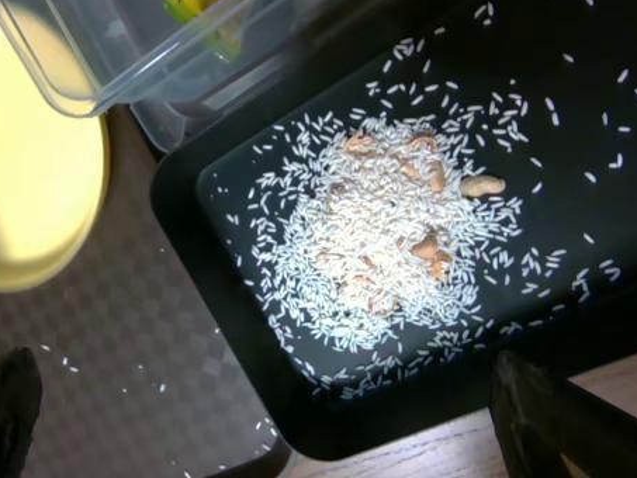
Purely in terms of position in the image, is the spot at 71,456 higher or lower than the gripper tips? lower
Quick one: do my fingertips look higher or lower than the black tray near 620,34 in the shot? lower
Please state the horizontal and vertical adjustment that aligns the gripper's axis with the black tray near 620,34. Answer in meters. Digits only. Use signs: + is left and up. [-0.168, 0.064]
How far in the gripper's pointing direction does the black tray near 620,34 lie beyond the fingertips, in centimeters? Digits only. 15.8
